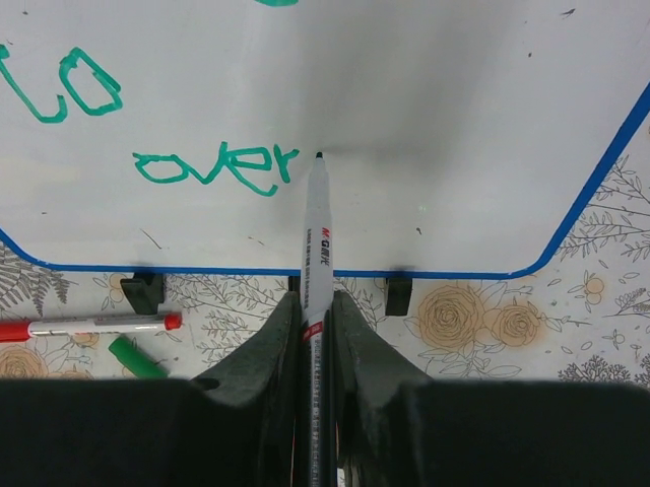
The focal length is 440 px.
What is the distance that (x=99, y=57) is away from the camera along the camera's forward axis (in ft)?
0.493

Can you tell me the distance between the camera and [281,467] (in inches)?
2.97

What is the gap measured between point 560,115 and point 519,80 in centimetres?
2.3

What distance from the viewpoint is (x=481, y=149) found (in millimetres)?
176

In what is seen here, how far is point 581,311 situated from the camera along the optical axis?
0.269 meters

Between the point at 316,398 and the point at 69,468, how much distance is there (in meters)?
0.076

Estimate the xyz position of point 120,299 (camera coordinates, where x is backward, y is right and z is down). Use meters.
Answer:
(-0.285, -0.134, 0.037)

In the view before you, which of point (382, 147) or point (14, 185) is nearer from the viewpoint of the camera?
point (382, 147)

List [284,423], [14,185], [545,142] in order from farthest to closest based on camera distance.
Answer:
1. [14,185]
2. [545,142]
3. [284,423]

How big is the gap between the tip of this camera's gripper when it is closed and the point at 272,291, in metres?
0.134

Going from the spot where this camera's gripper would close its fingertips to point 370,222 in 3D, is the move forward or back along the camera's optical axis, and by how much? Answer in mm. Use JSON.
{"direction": "forward", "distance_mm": 68}

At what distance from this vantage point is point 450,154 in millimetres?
180

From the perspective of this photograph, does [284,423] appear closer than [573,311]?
Yes

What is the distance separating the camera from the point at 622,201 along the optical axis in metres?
0.263

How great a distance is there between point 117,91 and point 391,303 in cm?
17.4

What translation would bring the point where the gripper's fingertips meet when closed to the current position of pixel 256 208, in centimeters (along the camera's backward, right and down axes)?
(-6.3, -3.0, -3.7)

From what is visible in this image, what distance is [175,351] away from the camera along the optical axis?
28.6cm

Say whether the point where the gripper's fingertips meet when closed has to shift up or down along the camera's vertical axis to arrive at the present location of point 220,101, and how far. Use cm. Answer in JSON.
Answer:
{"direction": "up", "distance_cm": 7.3}

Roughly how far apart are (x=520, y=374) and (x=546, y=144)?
16.4 centimetres

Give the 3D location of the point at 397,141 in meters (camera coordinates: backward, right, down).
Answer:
(-0.176, 0.029, -0.041)

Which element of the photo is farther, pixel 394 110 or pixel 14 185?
pixel 14 185

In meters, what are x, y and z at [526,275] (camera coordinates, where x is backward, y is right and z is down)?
(-0.270, 0.123, 0.020)

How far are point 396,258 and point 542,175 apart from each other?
85 millimetres

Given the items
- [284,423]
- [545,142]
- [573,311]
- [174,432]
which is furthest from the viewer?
[573,311]

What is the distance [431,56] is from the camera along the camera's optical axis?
0.482ft

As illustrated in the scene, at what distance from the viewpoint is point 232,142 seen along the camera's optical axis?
0.180 metres
